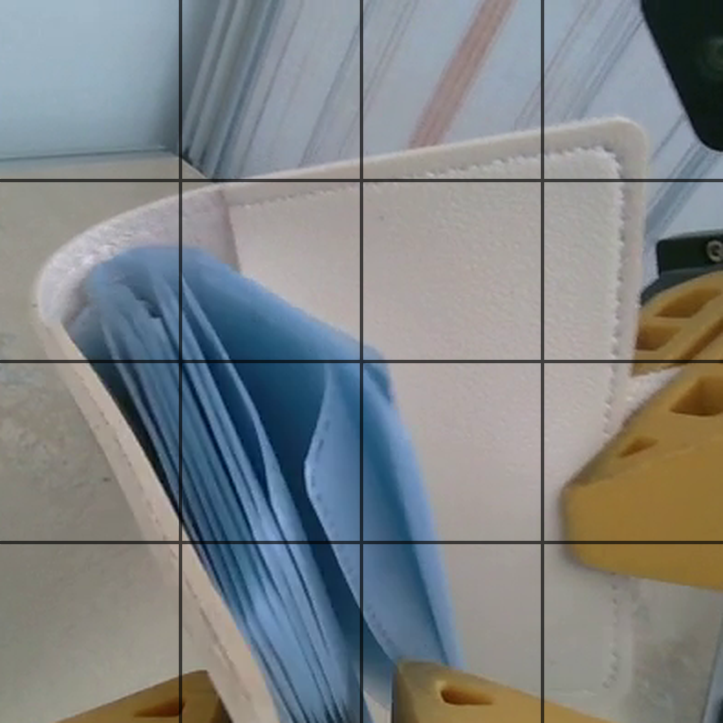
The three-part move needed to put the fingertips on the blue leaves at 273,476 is 0 centimeters left, 3 centimeters up and 0 centimeters back.
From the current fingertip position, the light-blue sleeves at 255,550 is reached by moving 1 centimeter left, 3 centimeters up and 1 centimeter back.
